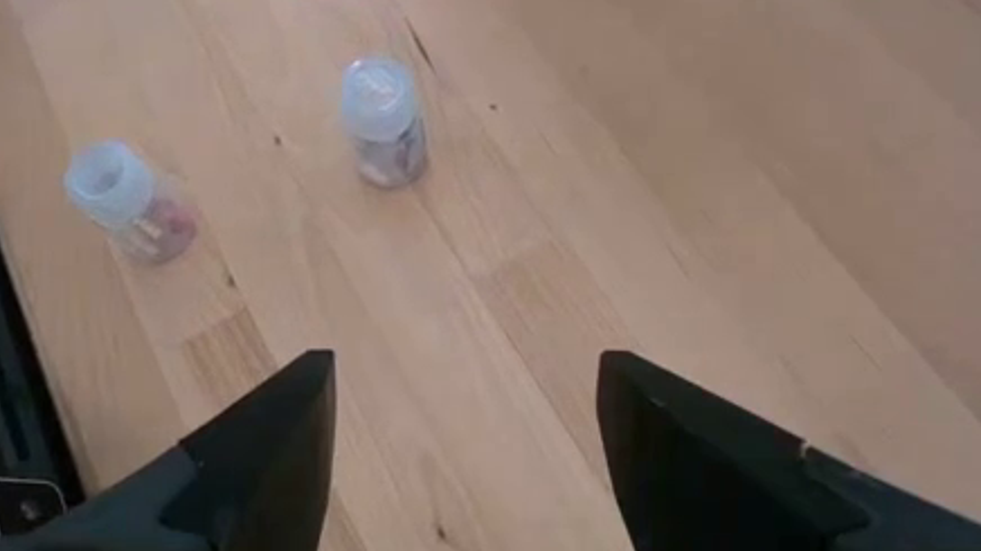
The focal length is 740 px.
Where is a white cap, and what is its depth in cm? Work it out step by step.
Location: (106, 176)
Edges: (78, 152), (140, 214)
Span in the image = √((140 - 78)² + (214 - 152)²) = 88 px
Real span ≈ 3.6 cm
Distance from the camera = focal length · real span / span in the image = 740 · 3.6 / 88 = 30.3 cm
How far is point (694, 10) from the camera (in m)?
0.368
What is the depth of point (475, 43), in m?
0.375
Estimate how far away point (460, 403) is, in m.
0.311
